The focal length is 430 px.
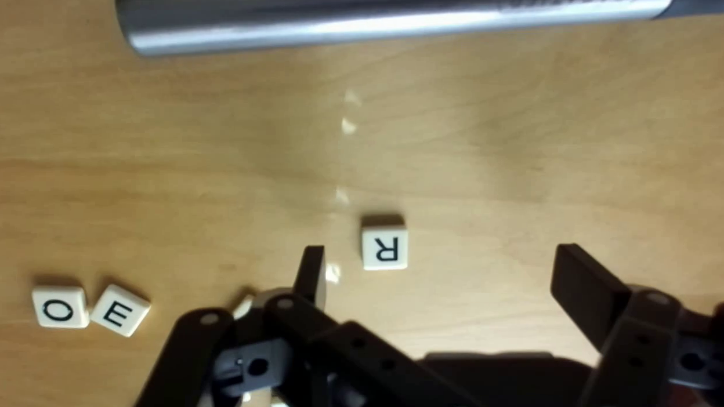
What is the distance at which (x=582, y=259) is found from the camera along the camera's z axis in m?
0.140

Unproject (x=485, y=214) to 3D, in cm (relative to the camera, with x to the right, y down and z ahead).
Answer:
(5.0, 0.4, 17.2)

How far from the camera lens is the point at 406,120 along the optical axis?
15.5cm

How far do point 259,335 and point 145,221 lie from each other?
0.084 m

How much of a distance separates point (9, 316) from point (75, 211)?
0.061 meters

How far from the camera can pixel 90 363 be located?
19.0cm

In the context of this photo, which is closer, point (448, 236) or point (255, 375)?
point (255, 375)

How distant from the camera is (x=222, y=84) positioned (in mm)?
147

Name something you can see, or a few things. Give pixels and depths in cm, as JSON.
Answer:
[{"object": "silver cylindrical metal handle", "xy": [394, 24], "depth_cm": 12.5}]

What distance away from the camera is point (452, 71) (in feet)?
0.490

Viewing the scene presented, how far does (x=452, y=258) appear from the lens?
179 millimetres

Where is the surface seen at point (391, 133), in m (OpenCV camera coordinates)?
(0.011, -0.026, 0.157)

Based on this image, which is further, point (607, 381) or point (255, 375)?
point (255, 375)

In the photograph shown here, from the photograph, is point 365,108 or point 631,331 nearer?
point 631,331

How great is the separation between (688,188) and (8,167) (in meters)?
0.260

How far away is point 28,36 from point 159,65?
0.132ft

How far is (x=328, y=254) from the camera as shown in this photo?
0.575ft

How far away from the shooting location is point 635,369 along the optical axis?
0.082 metres
